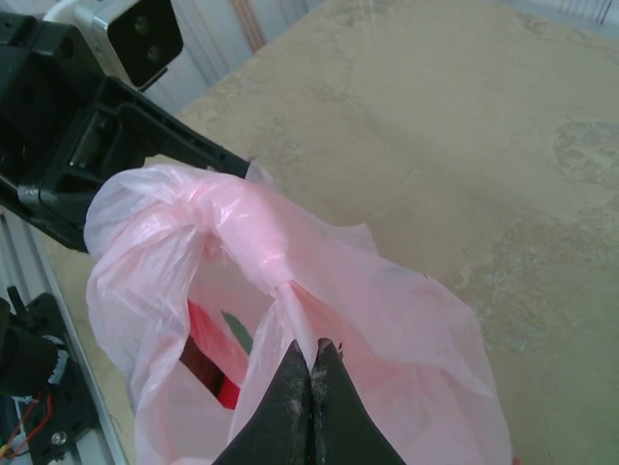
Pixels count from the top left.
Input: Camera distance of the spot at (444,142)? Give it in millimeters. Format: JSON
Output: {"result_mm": 441}
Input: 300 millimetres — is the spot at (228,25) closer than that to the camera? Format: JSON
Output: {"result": false}
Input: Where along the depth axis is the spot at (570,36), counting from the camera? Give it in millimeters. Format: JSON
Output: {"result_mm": 468}
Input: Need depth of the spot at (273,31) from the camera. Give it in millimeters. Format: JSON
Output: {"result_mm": 712}
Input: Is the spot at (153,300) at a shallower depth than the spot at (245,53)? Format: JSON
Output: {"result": true}
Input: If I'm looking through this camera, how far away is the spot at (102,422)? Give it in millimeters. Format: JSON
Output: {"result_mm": 389}
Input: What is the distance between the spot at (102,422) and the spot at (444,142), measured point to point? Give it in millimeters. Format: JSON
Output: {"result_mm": 479}
